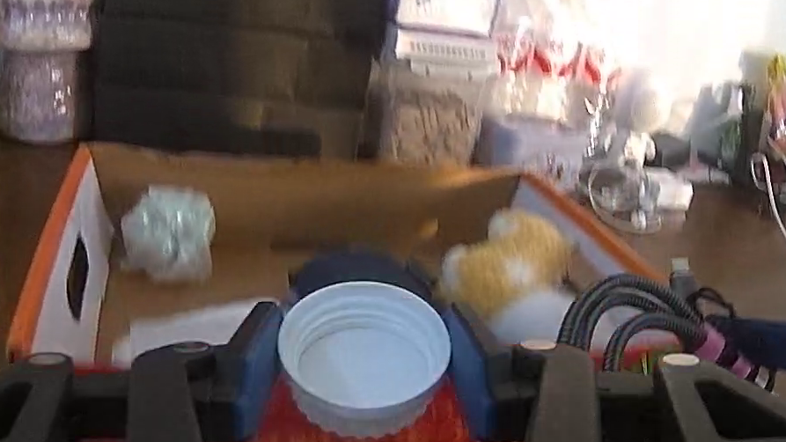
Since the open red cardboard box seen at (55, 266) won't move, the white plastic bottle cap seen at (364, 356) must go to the left in the image to meet it.
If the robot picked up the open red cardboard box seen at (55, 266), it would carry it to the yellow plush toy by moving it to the right in the frame.
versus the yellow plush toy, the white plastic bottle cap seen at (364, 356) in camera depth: closer
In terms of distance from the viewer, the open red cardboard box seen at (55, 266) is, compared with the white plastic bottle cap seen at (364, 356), farther.
